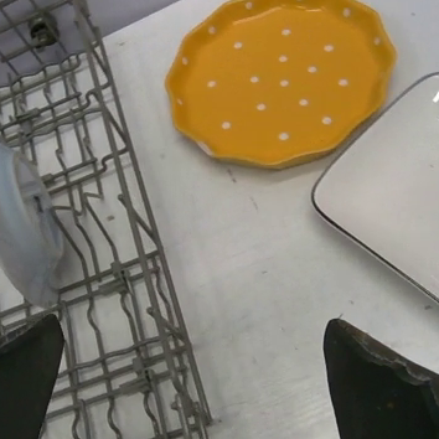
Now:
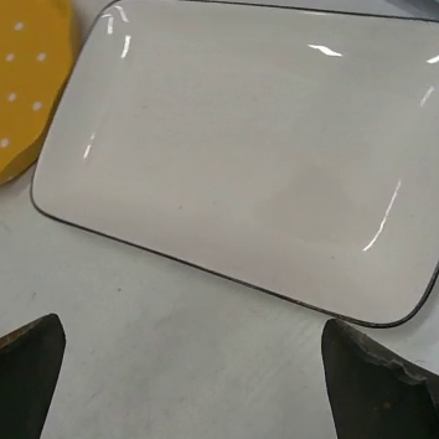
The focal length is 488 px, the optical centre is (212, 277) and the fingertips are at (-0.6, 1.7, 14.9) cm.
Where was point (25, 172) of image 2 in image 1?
[293, 167]
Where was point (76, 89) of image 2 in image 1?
[384, 128]
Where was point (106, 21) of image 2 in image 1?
[432, 87]
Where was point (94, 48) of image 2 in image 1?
[413, 102]
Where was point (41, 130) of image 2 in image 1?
[334, 144]
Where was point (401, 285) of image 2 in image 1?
out of view
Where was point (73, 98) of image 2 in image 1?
[379, 134]
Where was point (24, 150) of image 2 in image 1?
[311, 152]
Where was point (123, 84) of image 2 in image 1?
[432, 145]
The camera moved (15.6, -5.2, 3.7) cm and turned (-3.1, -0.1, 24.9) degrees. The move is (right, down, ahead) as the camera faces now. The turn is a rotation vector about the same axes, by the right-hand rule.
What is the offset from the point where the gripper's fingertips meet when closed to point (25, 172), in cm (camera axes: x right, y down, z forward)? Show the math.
In image 1: (293, 167)
Lens distortion: small
Without the rotation = (293, 167) rotated by (3.1, 0.1, -24.9) degrees = (235, 115)
Disparity in x = 235 − 25 = 210 px
Pixels from centre = 235 − 212 = 23 px
Depth = (focal length × move right − pixels from centre × move ahead) / disparity = (488 × 15.6 − 23 × 3.7) / 210 = (7612.8 − 85.1) / 210 = 7527.7 / 210 = 35.8 cm
Right of the camera = (x − centre x) × depth / focal length = (25 − 212) × 35.8 / 488 = -13.7 cm
Down from the camera = (y − centre y) × depth / focal length = (172 − 277) × 35.8 / 488 = -7.7 cm
From the fingertips = (right, down, depth) − fingertips = (-13.7, -7.7, 35.8) − (-0.6, 1.7, 14.9) = (-13.1, -9.4, 20.9) cm
Would closing now pinch that exact spot? no
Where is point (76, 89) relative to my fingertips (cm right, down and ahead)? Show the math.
In image 1: (384, 128)
Lens distortion: small
Without the rotation = (384, 128) rotated by (3.1, 0.1, -24.9) degrees = (302, 39)
Disparity in x = 302 − 76 = 226 px
Pixels from centre = 302 − 212 = 90 px
Depth = (focal length × move right − pixels from centre × move ahead) / disparity = (488 × 15.6 − 90 × 3.7) / 226 = (7612.8 − 333) / 226 = 7279.8 / 226 = 32.2 cm
Right of the camera ≈ -9.1 cm
Down from the camera ≈ -12.5 cm
From the fingertips = (right, down, depth) − fingertips = (-9.1, -12.5, 32.2) − (-0.6, 1.7, 14.9) = (-8.5, -14.2, 17.3) cm
Would closing now pinch that exact spot? no
